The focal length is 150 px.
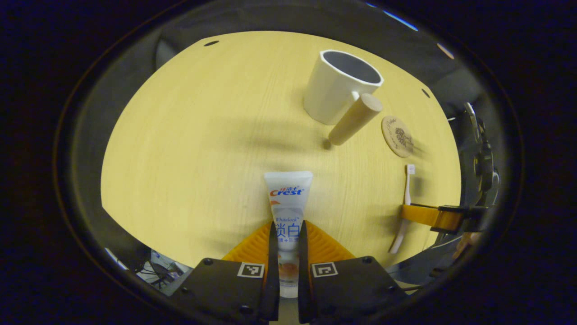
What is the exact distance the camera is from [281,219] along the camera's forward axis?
12.9cm

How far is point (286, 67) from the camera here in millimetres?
241

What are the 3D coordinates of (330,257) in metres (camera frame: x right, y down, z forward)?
(0.030, 0.075, 0.079)

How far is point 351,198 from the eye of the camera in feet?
0.624

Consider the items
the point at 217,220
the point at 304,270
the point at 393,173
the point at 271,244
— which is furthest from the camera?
the point at 393,173

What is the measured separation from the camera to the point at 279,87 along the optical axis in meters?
0.223

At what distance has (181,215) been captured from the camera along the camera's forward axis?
0.153 meters

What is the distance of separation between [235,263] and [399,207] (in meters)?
0.272

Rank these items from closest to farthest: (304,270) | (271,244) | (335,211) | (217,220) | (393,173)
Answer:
(304,270), (271,244), (217,220), (335,211), (393,173)

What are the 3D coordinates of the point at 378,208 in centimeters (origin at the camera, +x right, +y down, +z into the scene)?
(14.8, 8.2, 19.1)

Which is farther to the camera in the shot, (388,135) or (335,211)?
(388,135)

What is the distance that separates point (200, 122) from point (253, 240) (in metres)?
0.209

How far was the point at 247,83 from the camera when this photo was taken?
0.720ft

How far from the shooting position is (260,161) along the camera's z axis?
18.8 centimetres

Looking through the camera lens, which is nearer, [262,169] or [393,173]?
[262,169]

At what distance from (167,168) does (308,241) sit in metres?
0.230

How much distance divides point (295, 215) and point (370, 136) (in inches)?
7.88

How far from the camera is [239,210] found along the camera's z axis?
0.168 m

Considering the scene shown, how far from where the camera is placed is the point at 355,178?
199 millimetres

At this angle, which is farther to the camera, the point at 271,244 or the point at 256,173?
the point at 256,173

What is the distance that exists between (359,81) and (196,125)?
23.6 centimetres

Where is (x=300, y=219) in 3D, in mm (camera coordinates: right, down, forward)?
(12, 62, 130)

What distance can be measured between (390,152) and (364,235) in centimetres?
17.3
